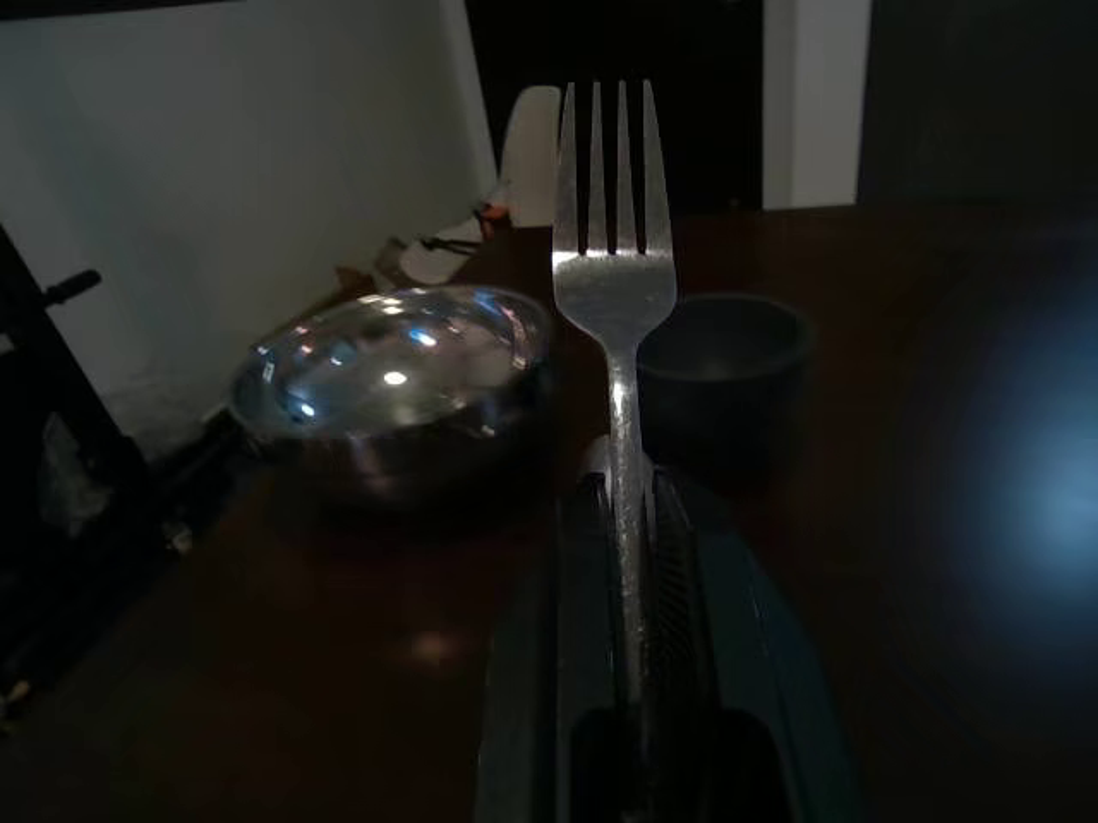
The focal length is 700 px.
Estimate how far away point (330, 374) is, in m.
0.40
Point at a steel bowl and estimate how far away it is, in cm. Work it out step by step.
Location: (398, 395)
Opposite edges: (230, 397), (548, 397)
Span in pixels = 548 - 230 = 318 px
Actual span ≈ 16.1 cm
Distance = focal length × actual span / span in pixels = 700 × 16.1 / 318 = 35.4 cm
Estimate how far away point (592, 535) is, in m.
0.09
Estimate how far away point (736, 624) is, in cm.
7.4
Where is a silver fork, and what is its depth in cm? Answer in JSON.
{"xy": [615, 290], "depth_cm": 12.8}
